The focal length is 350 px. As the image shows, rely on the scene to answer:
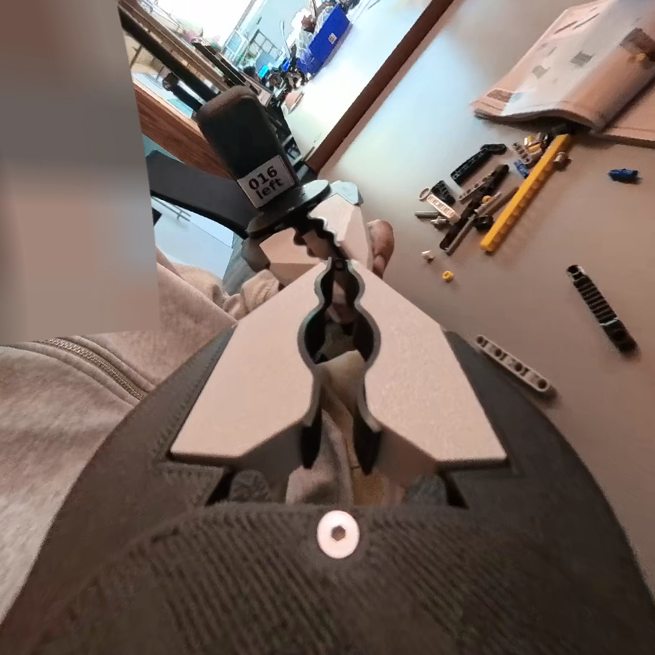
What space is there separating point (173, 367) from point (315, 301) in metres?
0.221

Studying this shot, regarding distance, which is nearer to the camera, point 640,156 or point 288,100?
point 640,156

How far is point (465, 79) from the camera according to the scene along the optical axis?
41.8cm

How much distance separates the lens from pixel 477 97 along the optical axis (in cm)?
37.4

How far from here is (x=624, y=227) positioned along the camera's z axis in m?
0.186

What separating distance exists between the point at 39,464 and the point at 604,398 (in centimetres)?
29.1

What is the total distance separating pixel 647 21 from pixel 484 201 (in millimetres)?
143

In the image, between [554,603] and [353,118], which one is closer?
[554,603]

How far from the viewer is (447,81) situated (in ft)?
1.504

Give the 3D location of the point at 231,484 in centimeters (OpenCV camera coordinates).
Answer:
(-1.7, 2.7, 6.5)

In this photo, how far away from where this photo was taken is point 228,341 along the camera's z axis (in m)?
0.092

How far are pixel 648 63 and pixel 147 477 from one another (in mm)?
331

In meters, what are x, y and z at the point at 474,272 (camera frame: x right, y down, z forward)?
(0.113, -0.044, 0.261)

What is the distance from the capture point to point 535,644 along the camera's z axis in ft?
0.143

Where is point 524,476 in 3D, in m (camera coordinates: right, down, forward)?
(0.034, 0.026, 0.063)

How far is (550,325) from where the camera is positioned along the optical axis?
0.197 meters

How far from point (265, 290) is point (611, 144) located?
0.309 m

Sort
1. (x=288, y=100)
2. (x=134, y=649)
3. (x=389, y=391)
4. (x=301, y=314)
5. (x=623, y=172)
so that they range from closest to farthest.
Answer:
(x=134, y=649), (x=389, y=391), (x=301, y=314), (x=623, y=172), (x=288, y=100)

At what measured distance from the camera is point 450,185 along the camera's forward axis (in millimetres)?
339

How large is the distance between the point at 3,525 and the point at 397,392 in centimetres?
21.3

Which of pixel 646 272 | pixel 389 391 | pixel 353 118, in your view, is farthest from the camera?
pixel 353 118

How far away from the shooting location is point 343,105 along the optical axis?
0.767 meters

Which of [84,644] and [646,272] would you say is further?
[646,272]
